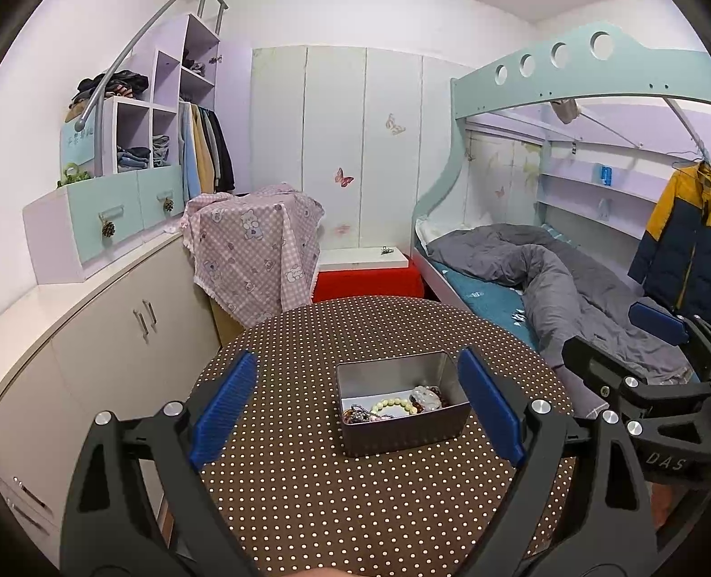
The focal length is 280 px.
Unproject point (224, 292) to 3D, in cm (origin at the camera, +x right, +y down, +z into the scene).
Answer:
(-60.3, 2.3, 118.4)

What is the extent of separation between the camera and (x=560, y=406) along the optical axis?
0.971ft

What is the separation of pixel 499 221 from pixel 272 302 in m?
1.748

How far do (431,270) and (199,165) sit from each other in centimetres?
139.9

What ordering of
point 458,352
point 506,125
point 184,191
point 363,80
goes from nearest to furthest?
point 458,352 → point 184,191 → point 363,80 → point 506,125

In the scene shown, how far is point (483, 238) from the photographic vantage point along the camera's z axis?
1.555 metres

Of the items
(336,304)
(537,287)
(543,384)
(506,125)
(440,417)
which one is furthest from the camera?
(506,125)

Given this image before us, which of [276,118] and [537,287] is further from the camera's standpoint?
[276,118]

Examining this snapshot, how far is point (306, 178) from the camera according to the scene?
5.530ft

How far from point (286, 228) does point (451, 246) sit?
96.5 cm

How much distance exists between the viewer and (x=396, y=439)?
0.263 meters

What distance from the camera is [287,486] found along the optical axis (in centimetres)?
23.0

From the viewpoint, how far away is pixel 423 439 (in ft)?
0.892

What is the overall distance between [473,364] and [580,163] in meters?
2.170

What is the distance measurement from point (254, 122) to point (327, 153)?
0.534 meters

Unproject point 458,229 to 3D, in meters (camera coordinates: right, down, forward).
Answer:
(0.725, -0.410, 1.831)

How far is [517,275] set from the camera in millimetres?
1200

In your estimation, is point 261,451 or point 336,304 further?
point 336,304

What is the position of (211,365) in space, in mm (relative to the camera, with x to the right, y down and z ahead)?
(-233, 126, 397)

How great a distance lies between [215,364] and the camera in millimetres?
398

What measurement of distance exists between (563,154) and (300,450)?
7.795 ft

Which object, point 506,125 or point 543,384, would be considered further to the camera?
point 506,125

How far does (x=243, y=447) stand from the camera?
270mm
